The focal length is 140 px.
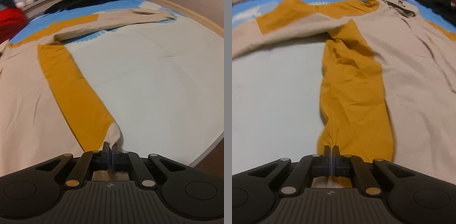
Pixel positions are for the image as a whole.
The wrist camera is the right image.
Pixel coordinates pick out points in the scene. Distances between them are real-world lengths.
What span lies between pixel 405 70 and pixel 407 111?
0.298 ft

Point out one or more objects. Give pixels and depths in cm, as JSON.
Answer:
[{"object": "pale bed sheet", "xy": [249, 104], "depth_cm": 20.8}]

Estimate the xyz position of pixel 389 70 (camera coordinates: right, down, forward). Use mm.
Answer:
(83, -76, 248)

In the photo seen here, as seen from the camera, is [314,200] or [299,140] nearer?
[314,200]

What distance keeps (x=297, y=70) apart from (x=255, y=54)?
0.12 meters

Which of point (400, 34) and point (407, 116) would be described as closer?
point (407, 116)

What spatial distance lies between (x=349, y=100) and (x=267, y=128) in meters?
0.13

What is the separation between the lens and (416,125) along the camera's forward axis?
0.20m

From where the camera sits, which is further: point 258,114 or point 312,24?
point 312,24

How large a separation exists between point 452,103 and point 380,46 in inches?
7.75

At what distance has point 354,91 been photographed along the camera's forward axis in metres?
0.21

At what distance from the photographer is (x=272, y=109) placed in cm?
21.0

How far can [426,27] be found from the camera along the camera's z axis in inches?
15.89

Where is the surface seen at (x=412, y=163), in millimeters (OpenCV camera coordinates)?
(99, 72, 180)

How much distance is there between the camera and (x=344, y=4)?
387mm

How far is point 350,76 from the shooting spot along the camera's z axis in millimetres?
228

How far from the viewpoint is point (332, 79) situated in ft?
0.71

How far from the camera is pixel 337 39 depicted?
0.27 metres
